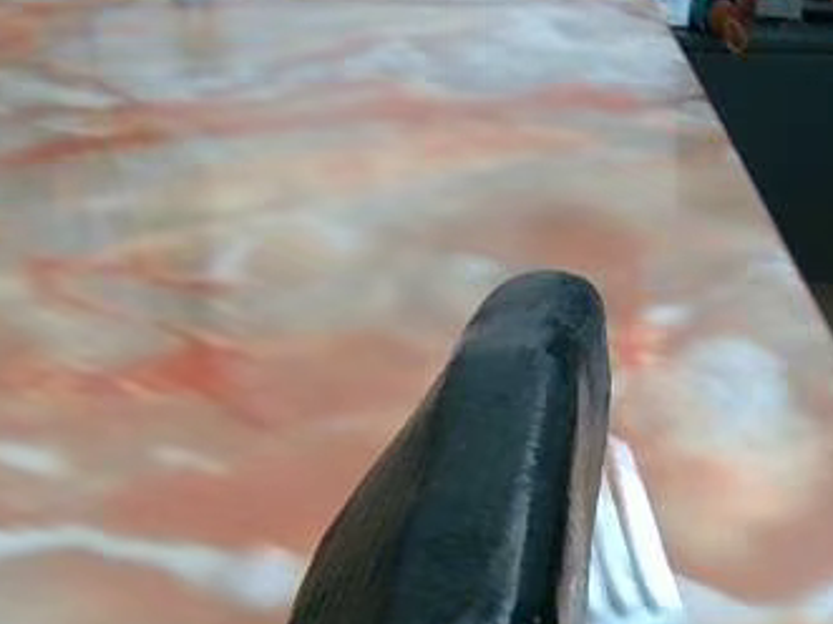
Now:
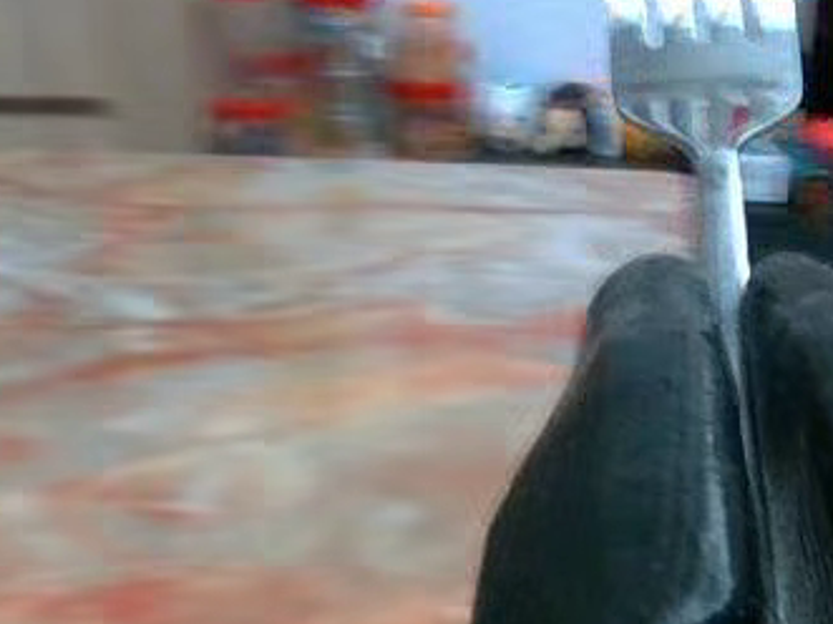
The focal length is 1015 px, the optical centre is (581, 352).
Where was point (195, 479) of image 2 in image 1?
[213, 248]
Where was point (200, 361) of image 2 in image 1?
[163, 139]
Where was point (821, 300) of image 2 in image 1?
on the gripper
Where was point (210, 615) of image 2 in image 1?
[298, 376]
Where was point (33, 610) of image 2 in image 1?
[70, 387]
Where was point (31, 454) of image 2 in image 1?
out of view
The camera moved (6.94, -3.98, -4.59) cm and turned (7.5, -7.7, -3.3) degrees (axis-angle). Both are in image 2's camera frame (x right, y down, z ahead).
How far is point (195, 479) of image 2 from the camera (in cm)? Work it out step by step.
Same point in image 1: (213, 248)
Lens distortion: small
With the camera's turn undone = (213, 248) rotated by (-7.5, 7.7, 3.3) degrees = (365, 366)
Shift in x = 365 - 195 = 170 px
Pixels from centre = 365 - 581 = -216 px
Depth = (focal length · move right - pixels from centre · move ahead) / shift = (1015 · 6.94 - (-216) · (-4.59)) / 170 = (7044.1 - 991.44) / 170 = 6052.66 / 170 = 35.6 cm
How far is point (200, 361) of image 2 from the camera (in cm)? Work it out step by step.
Same point in image 1: (163, 139)
Lens distortion: small
With the camera's turn undone = (163, 139) rotated by (-7.5, 7.7, 3.3) degrees = (330, 263)
Shift in x = 330 - 200 = 130 px
Pixels from centre = 330 - 581 = -251 px
Depth = (focal length · move right - pixels from centre · move ahead) / shift = (1015 · 6.94 - (-251) · (-4.59)) / 130 = (7044.1 - 1152.09) / 130 = 5892.01 / 130 = 45.3 cm
